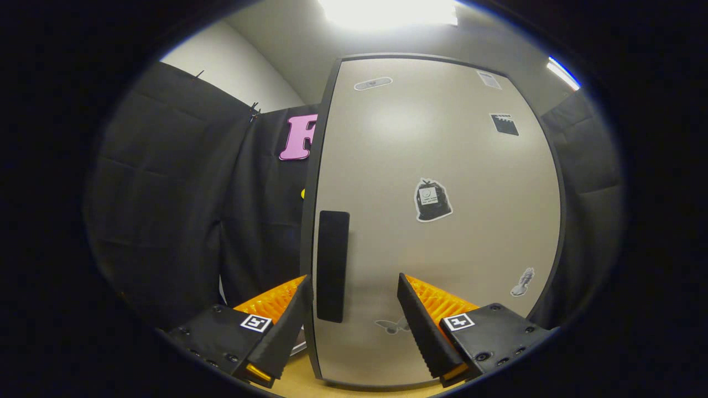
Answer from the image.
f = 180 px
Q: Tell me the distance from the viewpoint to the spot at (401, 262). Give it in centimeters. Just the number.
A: 18.6
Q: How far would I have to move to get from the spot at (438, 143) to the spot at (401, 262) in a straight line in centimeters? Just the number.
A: 17.0
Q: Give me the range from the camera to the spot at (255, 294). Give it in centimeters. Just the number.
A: 72.9
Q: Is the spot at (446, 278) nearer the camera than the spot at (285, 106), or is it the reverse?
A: spot at (446, 278)
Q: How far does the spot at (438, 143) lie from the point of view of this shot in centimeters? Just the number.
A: 19.2
